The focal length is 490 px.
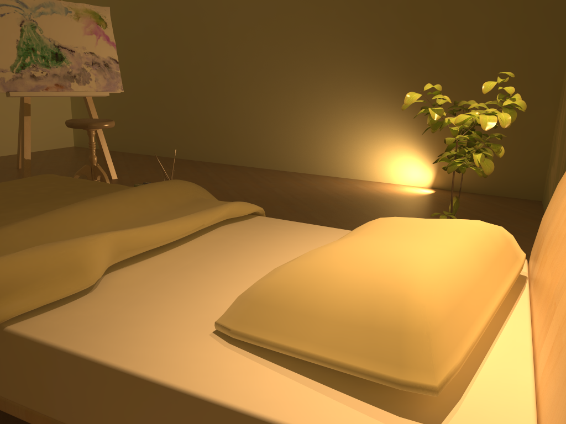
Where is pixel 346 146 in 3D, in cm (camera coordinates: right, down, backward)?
(60, -62, -462)

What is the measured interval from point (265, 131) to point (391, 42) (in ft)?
4.81

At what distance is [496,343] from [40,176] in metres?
2.05

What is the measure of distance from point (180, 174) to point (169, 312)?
3593 millimetres

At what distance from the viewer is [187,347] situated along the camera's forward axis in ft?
3.17

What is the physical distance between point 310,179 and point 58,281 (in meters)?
3.59

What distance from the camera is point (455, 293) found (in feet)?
3.02

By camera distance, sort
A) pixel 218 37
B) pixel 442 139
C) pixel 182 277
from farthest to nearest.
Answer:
pixel 218 37
pixel 442 139
pixel 182 277

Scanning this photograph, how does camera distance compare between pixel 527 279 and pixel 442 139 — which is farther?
pixel 442 139

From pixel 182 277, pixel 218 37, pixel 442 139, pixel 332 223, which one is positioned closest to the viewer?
pixel 182 277

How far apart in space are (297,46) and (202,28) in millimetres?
1071

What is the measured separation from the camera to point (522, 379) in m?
0.90

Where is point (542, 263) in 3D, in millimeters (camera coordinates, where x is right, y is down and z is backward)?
(646, 127, -1220)

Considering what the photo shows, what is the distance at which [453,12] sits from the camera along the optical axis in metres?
3.98

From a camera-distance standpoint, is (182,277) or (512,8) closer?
(182,277)

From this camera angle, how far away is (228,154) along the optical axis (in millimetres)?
5182

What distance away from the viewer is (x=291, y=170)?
4.91 m

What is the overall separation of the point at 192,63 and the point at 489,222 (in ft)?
11.0

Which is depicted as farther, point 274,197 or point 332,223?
point 274,197

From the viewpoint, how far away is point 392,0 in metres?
4.16

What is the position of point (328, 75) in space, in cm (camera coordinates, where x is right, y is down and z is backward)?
(42, -127, -453)

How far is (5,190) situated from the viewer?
6.52 ft

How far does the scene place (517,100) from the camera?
1.44m
